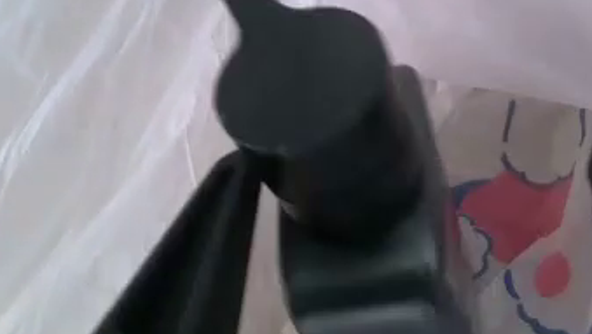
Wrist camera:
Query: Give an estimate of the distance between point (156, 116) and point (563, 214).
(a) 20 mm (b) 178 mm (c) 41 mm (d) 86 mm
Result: b
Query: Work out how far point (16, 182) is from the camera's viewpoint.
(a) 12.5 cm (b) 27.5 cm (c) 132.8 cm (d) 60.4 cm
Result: b
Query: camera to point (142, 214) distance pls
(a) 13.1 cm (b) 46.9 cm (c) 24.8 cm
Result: c
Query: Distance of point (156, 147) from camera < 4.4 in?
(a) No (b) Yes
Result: a
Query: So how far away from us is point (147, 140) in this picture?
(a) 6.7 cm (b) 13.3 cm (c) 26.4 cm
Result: c
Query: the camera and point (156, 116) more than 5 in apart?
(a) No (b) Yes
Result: b
